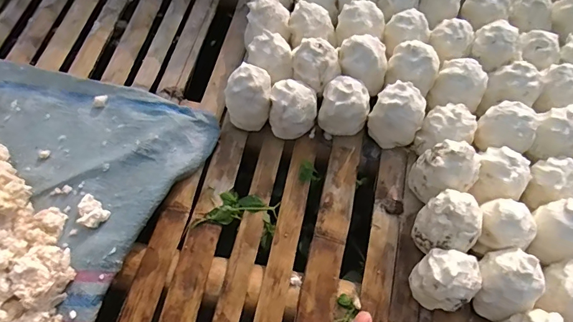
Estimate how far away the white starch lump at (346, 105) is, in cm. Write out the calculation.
Opposite edges: (343, 75), (343, 135)
True size ≈ 10.4 cm
Apparent size = 135 - 75 = 60 px
Focal length ≈ 400 px
Depth = focal length × true size / apparent size = 400 × 10.4 / 60 = 69.3 cm
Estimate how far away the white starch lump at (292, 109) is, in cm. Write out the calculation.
Opposite edges: (292, 79), (292, 139)
True size ≈ 10.5 cm
Apparent size = 139 - 79 = 60 px
Depth = focal length × true size / apparent size = 400 × 10.5 / 60 = 70.0 cm
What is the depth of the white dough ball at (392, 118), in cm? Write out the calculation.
Opposite edges: (396, 80), (396, 147)
True size ≈ 11.3 cm
Apparent size = 147 - 80 = 67 px
Depth = focal length × true size / apparent size = 400 × 11.3 / 67 = 67.5 cm
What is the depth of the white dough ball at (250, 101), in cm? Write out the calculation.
Opposite edges: (246, 62), (246, 131)
True size ≈ 11.7 cm
Apparent size = 131 - 62 = 69 px
Depth = focal length × true size / apparent size = 400 × 11.7 / 69 = 67.8 cm
